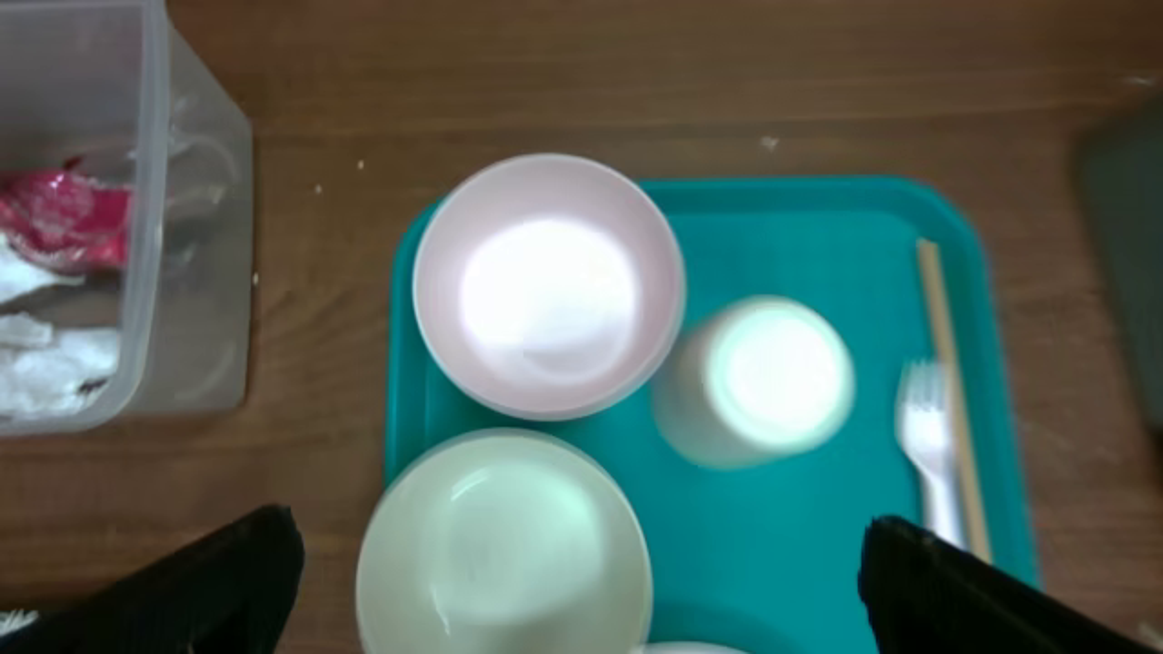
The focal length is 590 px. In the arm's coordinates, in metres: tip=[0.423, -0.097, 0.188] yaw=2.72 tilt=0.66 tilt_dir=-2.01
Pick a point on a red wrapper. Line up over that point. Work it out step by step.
Red wrapper: at (62, 211)
Going straight down, the gripper lands at: (573, 484)
Error right in the image ~ -0.252 m
Error up in the image ~ 0.125 m
Image right, in the arm's axes = (cos(yaw), sin(yaw)) = (cos(2.72), sin(2.72)) = (-0.912, 0.409)
Image up, in the arm's axes = (-sin(yaw), cos(yaw)) = (-0.409, -0.912)
Move = error right * image right + error up * image up = -0.252 * (-0.912, 0.409) + 0.125 * (-0.409, -0.912) = (0.179, -0.217) m
New position = tip + move = (0.423, -0.097) + (0.179, -0.217) = (0.602, -0.314) m
Length of the move = sqrt(0.179**2 + (-0.217)**2) = 0.281 m
Lined up before the move (within 0.02 m)? 0.281 >= 0.02, so no
